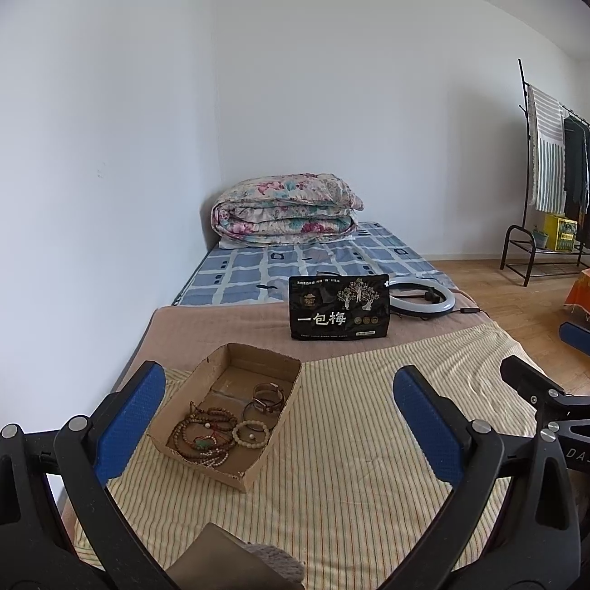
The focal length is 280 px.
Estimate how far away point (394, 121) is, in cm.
151.5
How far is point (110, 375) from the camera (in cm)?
51.8
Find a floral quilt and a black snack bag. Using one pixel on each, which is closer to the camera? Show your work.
Floral quilt: pixel (294, 208), depth ≈ 131.3 cm
Black snack bag: pixel (329, 306), depth ≈ 63.4 cm
Compare the depths: 63.4 < 131.3
Answer: black snack bag
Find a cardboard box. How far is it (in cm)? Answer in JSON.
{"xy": [223, 381], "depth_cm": 52.3}
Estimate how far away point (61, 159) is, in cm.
35.8
